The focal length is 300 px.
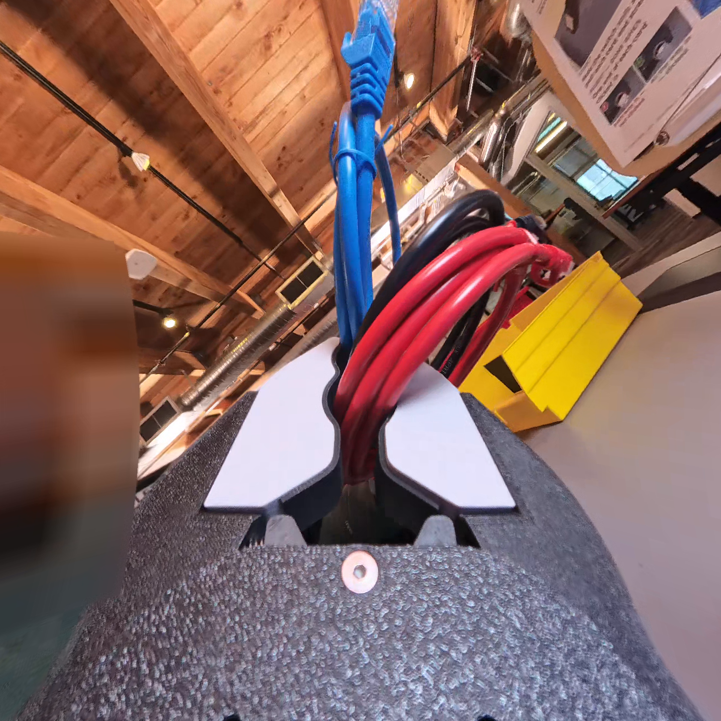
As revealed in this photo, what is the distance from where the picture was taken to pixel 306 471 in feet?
0.230

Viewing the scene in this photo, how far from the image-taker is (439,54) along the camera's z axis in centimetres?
336.3

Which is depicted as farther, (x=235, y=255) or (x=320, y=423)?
(x=235, y=255)

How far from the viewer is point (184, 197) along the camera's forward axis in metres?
2.628

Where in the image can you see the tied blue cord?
[353,234]

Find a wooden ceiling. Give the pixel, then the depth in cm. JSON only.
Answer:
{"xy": [156, 117], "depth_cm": 216.1}

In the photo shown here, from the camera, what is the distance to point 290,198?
11.954 ft

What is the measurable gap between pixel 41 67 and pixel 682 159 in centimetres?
341.1

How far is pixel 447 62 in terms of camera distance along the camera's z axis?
3366 mm

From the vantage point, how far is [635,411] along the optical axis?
264 mm

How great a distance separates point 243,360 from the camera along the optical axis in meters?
4.249

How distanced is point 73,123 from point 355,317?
2.953 metres

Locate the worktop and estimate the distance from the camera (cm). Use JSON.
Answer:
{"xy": [643, 429], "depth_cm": 23.8}

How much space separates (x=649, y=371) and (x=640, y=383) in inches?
0.73

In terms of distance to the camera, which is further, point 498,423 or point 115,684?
point 498,423

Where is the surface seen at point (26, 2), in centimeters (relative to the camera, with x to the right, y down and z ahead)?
(-161.9, -173.7, 146.6)

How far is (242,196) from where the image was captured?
314.0 centimetres

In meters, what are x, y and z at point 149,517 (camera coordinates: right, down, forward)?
(-0.043, 0.032, 0.061)

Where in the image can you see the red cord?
[386, 332]

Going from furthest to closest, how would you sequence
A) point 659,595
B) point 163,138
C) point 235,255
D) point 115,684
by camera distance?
point 235,255
point 163,138
point 659,595
point 115,684

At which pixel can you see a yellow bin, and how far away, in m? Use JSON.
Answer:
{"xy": [554, 351], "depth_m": 0.370}

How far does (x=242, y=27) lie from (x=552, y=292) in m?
2.931
